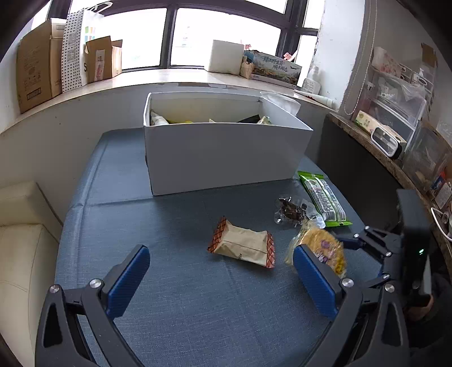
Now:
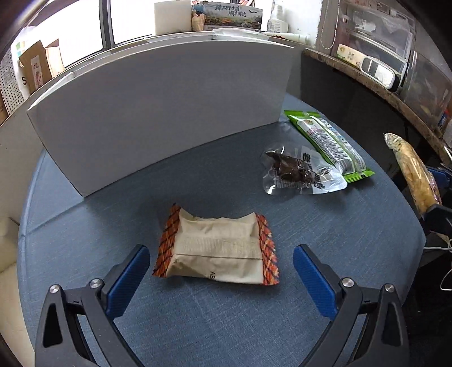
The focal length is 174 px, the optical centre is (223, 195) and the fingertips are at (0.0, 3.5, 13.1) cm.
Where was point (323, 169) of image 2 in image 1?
[313, 215]
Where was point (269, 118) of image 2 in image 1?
[287, 174]
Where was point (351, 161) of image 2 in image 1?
[334, 213]
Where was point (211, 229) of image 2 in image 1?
[243, 233]
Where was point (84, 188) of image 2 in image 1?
[157, 190]
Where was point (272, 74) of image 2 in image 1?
[296, 139]
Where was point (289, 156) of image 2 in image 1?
[293, 204]
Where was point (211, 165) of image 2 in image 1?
[245, 199]
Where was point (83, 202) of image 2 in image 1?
[152, 199]
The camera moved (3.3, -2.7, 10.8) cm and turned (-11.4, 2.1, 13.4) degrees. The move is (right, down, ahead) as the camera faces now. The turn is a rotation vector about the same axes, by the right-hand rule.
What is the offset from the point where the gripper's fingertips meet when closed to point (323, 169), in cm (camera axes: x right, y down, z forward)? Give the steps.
Match in image 1: (313, 215)
Lens distortion: too large to triangulate
Depth ≈ 17.5 cm
Right of the camera ≈ 11.6 cm
Down from the camera ≈ -3.1 cm
From the fingertips = (right, down, depth) − fingertips = (11.6, -3.1, 17.5) − (0.0, 3.5, 13.1) = (11.6, -6.6, 4.4) cm
Would the fingertips close on that exact spot? no
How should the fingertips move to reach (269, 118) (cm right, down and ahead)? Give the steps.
Match in image 1: (287, 174)
Lens distortion: small
Without the rotation = (287, 174) rotated by (11.4, -2.1, -13.4) degrees = (272, 124)
Parallax in y = 124 − 118 = 6 px, too small to triangulate
Depth ≈ 22.6 cm
Right of the camera ≈ 6.7 cm
Down from the camera ≈ -11.1 cm
From the fingertips = (right, down, depth) − fingertips = (6.7, -11.1, 22.6) − (0.0, 3.5, 13.1) = (6.7, -14.6, 9.5) cm
Would the fingertips close on that exact spot? no
